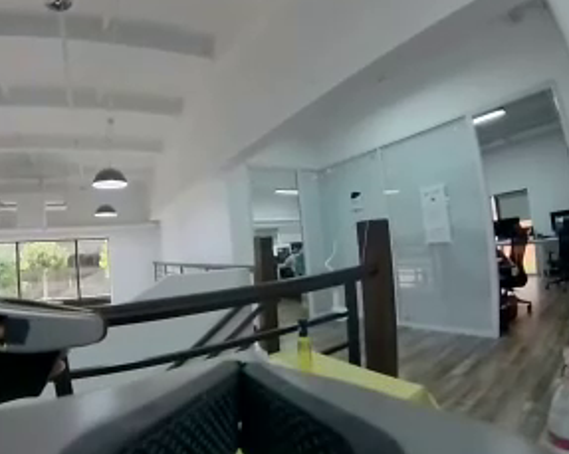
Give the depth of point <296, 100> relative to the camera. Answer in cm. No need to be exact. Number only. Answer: 223
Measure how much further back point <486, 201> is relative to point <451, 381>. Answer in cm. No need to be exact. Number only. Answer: 80
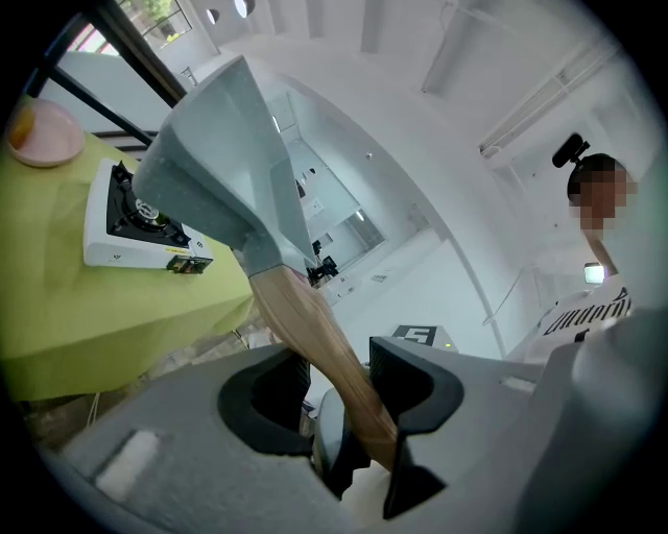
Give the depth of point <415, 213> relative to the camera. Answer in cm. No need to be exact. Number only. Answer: 313
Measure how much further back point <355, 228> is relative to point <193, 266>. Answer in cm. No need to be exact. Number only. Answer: 598
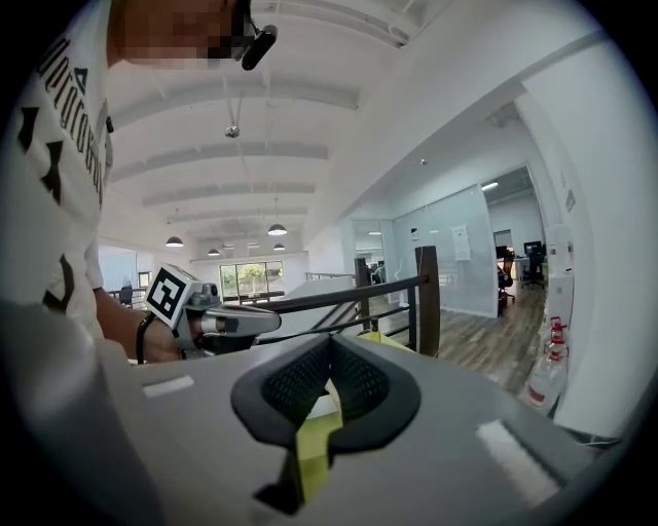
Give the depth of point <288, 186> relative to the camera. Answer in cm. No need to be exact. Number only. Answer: 437
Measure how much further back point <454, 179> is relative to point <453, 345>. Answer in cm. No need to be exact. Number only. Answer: 81
